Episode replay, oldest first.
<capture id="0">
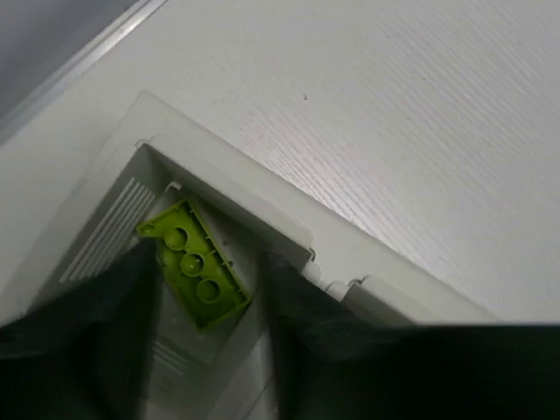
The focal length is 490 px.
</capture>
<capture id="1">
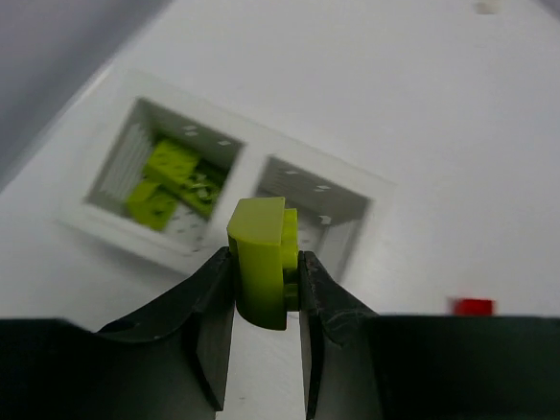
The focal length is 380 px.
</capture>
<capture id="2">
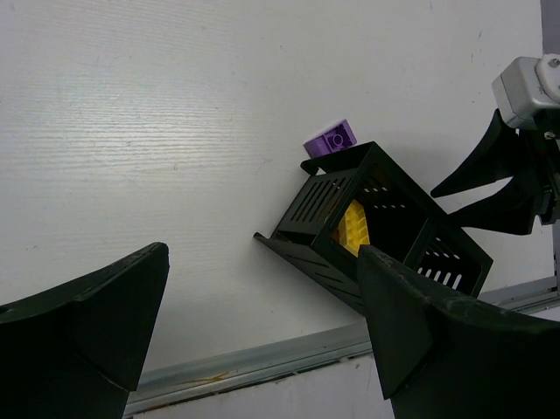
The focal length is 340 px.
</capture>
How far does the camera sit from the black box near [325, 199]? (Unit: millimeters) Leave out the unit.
314
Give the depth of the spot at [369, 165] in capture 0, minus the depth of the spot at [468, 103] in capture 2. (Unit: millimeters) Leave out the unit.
-204
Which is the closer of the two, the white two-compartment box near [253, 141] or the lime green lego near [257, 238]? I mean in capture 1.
lime green lego
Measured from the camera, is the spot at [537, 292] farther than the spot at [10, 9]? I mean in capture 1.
Yep.
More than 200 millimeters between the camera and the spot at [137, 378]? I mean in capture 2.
Nope.
